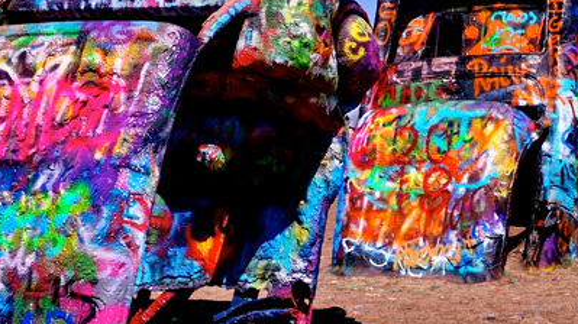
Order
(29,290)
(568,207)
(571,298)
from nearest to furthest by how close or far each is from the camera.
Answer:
1. (29,290)
2. (571,298)
3. (568,207)

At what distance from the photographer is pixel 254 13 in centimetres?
462

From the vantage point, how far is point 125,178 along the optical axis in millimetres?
4081

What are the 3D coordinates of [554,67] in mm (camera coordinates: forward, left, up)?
(9157, -2542, 909)

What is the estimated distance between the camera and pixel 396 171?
8745mm

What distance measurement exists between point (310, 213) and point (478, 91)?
4.11m

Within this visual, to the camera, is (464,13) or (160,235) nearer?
(160,235)

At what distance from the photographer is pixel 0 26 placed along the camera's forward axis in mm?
4691

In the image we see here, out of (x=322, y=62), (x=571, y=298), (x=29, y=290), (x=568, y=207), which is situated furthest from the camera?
(x=568, y=207)

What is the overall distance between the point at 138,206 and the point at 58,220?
13.1 inches

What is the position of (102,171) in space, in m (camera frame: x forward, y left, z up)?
(4.09, 0.78, -0.04)

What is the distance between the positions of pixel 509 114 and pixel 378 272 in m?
1.82

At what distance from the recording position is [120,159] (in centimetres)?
411

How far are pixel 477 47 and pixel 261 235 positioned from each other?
5141 mm

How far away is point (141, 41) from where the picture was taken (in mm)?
4308

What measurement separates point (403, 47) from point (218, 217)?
500cm

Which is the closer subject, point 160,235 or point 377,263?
point 160,235

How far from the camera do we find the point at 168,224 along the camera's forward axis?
5.32 m

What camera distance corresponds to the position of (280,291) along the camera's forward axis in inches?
216

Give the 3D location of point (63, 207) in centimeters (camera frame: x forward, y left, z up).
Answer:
(409, 93, -19)

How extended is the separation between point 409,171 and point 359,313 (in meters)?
2.15

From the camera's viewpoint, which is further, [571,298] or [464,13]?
[464,13]

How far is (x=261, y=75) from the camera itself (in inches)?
188
